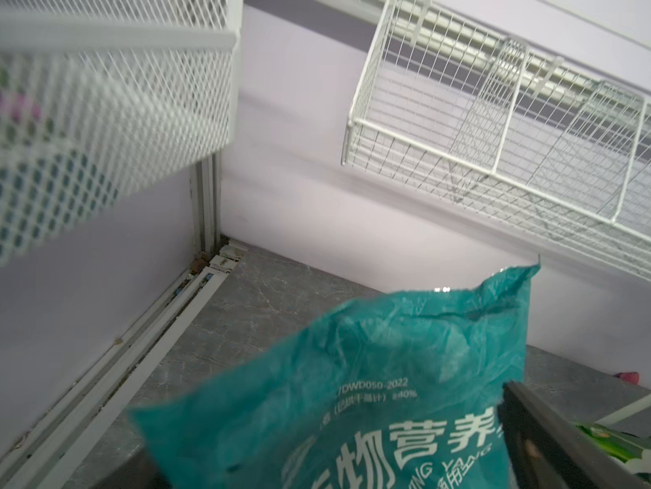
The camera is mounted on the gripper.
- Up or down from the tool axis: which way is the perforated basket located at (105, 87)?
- Up.
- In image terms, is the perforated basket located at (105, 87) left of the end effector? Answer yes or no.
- Yes
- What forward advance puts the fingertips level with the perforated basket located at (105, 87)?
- Approx. 4.3 cm.
